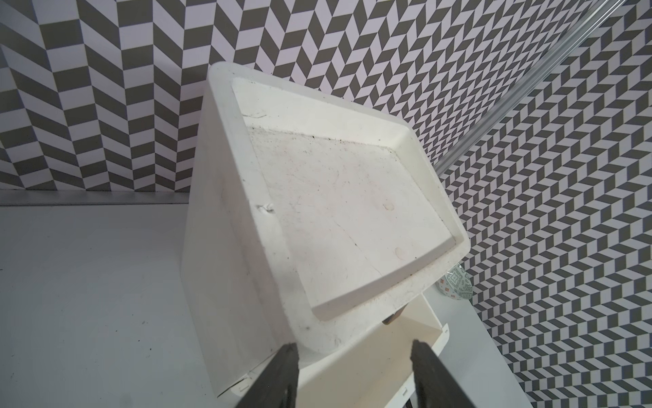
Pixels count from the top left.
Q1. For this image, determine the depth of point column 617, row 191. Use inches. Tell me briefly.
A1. Roughly 20.1 inches from the viewpoint.

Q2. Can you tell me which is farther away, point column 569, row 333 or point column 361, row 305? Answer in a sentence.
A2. It's point column 569, row 333.

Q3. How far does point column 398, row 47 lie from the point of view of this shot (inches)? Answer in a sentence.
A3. It's 15.2 inches away.

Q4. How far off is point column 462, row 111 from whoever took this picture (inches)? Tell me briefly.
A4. Somewhere near 24.4 inches.

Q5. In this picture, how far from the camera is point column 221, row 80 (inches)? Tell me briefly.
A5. Somewhere near 5.9 inches.

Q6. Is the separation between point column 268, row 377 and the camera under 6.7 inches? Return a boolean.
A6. True

